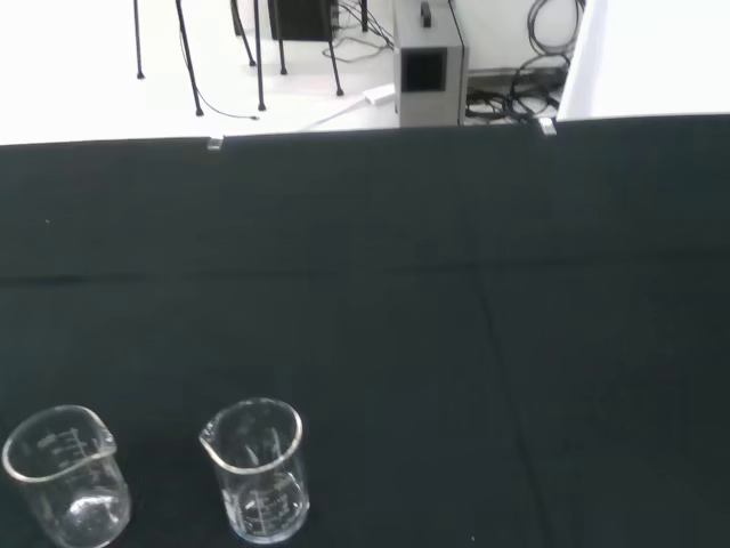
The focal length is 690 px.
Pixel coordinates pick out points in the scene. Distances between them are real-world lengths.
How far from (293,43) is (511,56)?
1.036 meters

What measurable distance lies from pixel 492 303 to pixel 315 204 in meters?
0.283

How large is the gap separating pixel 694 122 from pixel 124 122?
7.105 ft

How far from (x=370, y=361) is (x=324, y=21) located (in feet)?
8.781

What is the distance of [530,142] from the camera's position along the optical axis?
102.2 centimetres

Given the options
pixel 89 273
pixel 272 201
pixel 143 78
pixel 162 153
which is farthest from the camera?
pixel 143 78

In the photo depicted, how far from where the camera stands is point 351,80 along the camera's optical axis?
2940 mm

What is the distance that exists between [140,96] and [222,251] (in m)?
2.238

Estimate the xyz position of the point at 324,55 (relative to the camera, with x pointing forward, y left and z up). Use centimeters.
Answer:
(314.7, 19.6, 99.0)

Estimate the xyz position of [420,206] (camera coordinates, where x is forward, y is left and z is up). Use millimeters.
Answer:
(897, -67, 89)

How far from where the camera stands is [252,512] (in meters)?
0.510

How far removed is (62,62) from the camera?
10.107ft

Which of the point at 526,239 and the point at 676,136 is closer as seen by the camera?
the point at 526,239

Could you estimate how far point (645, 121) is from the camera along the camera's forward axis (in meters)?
1.062

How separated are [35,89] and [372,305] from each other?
8.700 feet

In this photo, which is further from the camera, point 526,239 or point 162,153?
point 162,153

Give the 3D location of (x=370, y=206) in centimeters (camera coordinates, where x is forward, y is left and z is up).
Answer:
(90.0, -0.3, 9.0)

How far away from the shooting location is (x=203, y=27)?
3378 mm

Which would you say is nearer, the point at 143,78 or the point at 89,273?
the point at 89,273

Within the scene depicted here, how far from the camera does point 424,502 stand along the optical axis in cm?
56.3

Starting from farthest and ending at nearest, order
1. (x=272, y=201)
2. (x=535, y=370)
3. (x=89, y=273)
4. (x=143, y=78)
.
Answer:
(x=143, y=78) > (x=272, y=201) > (x=89, y=273) > (x=535, y=370)

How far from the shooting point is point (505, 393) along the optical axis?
650 millimetres

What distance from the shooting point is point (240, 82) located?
2.920 meters
